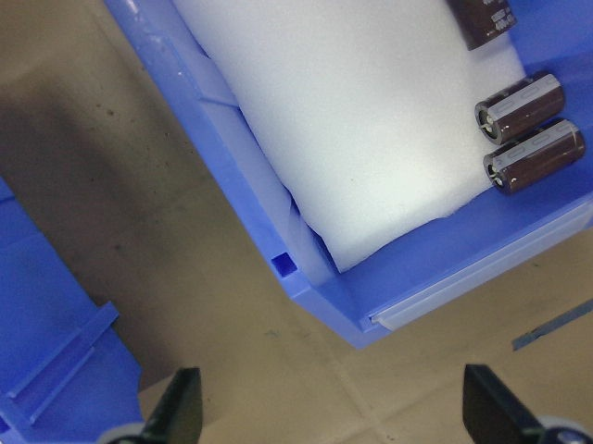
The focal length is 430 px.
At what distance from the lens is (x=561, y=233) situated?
0.841ft

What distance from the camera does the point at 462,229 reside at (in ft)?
0.945

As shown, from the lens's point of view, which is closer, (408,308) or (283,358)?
(408,308)

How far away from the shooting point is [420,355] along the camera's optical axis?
1.161ft

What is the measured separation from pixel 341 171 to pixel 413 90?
0.073 meters

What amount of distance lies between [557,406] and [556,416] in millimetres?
10

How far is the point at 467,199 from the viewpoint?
0.304 meters

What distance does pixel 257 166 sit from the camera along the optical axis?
9.21 inches

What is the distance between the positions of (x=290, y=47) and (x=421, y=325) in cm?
23.4

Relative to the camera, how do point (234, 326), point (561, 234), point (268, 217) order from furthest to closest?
1. point (234, 326)
2. point (561, 234)
3. point (268, 217)

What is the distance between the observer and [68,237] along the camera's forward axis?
0.325 m

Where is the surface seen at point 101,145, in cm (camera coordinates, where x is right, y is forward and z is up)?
(-14.4, 31.0, 5.5)

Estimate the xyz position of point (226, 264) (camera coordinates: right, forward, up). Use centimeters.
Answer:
(-5.7, 33.2, -3.3)

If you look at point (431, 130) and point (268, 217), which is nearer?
point (268, 217)

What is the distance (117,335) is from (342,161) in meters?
0.223

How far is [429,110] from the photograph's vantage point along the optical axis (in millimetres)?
292

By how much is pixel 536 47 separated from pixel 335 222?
0.168 metres

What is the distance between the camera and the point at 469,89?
0.948 feet

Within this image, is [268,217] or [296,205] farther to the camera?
[296,205]

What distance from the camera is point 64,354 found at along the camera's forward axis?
258 millimetres

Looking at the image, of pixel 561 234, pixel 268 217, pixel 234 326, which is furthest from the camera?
pixel 234 326

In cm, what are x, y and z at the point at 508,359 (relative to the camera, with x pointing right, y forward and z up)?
(17.3, 35.6, -11.5)

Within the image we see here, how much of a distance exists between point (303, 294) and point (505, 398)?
9.8 cm
